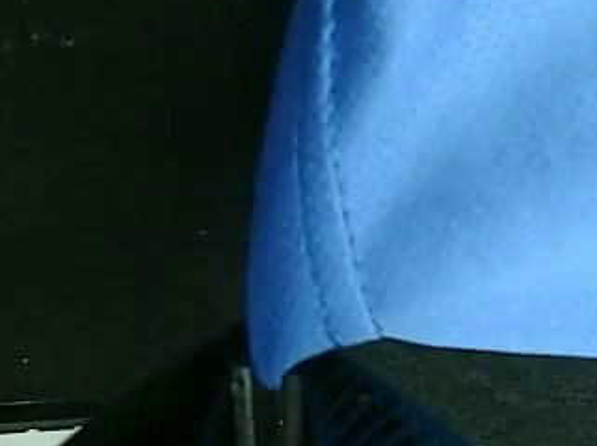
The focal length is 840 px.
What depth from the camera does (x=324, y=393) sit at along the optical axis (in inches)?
4.70

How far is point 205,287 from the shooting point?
211 mm

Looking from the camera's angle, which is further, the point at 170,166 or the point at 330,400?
the point at 170,166

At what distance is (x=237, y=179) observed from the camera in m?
0.189

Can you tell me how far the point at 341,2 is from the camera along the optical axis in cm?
13.5

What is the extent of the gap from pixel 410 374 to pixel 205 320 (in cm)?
5.6

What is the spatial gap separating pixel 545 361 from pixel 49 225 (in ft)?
0.420

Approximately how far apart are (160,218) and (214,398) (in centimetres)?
8.8

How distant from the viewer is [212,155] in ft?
0.607

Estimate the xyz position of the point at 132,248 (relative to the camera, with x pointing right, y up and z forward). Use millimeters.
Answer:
(-40, -6, 206)

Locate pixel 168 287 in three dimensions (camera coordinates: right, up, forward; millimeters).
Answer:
(-33, -16, 213)

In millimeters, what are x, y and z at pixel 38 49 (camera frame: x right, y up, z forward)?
(-53, 36, 174)

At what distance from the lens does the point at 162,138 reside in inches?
7.25

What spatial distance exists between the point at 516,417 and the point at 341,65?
0.130 metres

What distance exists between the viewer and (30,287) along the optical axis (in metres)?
0.219

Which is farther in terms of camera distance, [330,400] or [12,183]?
[12,183]

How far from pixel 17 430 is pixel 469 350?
0.446ft

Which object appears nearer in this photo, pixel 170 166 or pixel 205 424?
pixel 205 424

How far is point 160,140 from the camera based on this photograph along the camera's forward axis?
185mm

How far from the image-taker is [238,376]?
0.407 ft
